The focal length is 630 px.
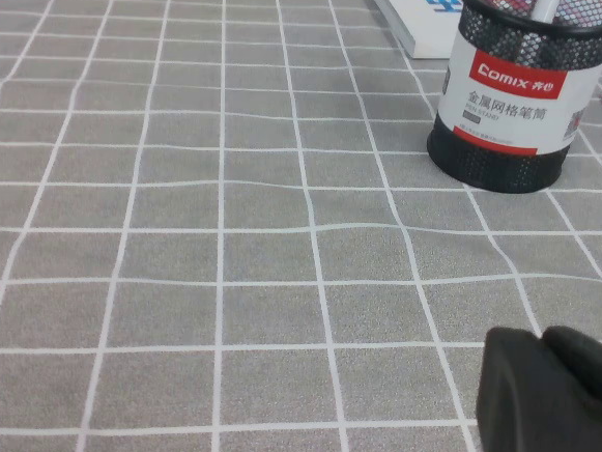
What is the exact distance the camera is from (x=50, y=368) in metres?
0.26

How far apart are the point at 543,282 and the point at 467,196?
74mm

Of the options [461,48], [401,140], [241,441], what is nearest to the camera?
[241,441]

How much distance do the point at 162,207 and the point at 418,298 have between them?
14.6cm

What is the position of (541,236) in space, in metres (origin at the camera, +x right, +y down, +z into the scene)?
(0.122, 0.006, 0.323)

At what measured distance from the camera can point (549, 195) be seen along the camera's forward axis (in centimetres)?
35.3

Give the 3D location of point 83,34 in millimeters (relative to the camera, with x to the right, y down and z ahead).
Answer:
(-175, -154, 516)

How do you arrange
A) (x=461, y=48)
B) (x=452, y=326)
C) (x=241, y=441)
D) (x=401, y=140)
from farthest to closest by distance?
1. (x=401, y=140)
2. (x=461, y=48)
3. (x=452, y=326)
4. (x=241, y=441)

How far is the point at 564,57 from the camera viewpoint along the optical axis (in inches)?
11.92

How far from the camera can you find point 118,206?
0.34 m

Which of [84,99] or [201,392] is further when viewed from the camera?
[84,99]

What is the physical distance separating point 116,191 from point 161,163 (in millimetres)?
35

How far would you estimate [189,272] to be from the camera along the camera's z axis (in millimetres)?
302

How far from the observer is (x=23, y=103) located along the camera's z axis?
429 millimetres

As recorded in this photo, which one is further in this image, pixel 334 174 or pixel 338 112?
pixel 338 112

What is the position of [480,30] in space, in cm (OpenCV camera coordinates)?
(9.0, -9.8, 32.0)

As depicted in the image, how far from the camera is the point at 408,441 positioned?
23.0cm

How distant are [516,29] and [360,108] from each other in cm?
14.1

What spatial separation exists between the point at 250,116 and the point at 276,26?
149 millimetres

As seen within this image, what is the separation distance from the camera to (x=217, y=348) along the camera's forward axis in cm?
26.5

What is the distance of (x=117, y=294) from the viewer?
0.29m

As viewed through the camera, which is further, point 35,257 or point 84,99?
point 84,99

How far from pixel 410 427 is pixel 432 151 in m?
0.20
